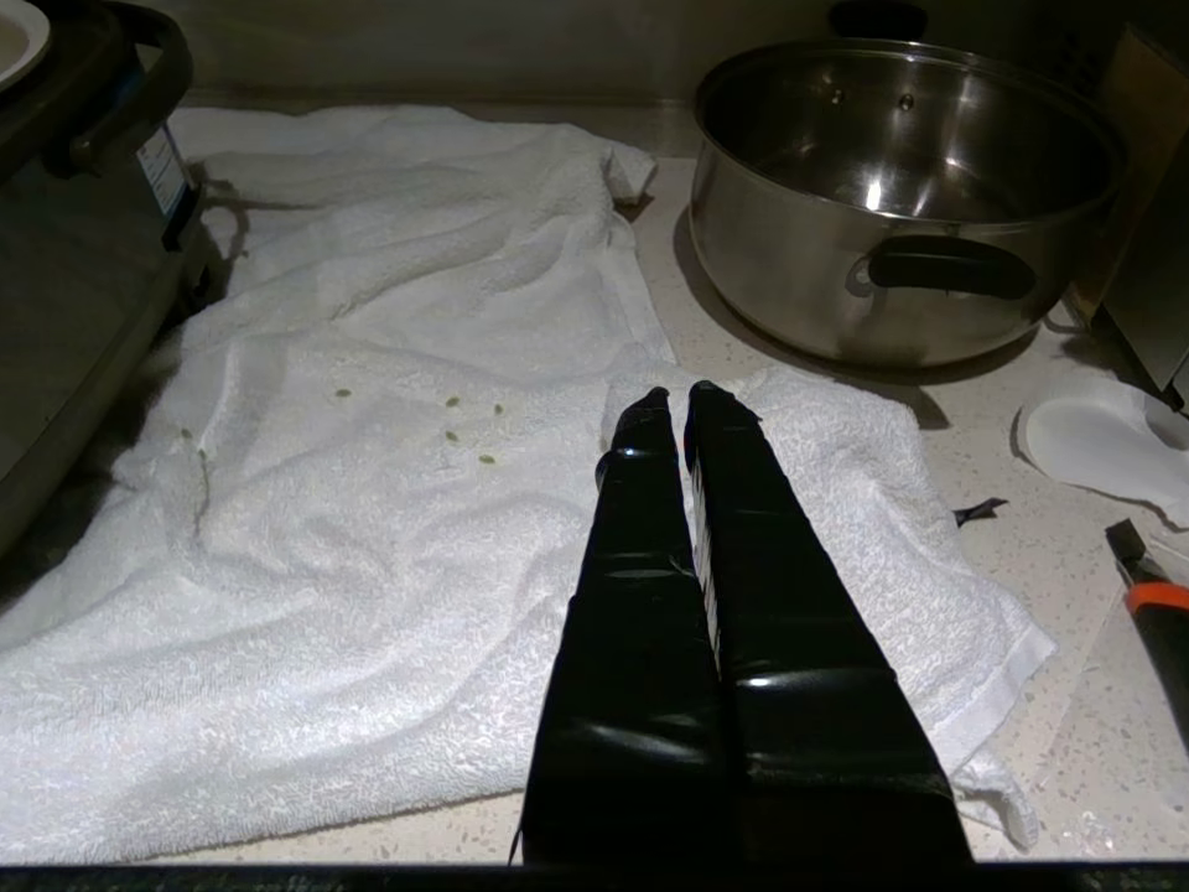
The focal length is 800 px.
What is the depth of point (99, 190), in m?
0.37
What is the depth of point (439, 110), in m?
0.64
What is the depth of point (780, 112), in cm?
55.1
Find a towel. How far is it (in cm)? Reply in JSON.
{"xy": [388, 496], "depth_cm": 39.1}
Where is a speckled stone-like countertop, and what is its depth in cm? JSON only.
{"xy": [1071, 695], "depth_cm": 34.5}
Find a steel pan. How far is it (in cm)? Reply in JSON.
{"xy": [897, 186], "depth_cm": 56.1}
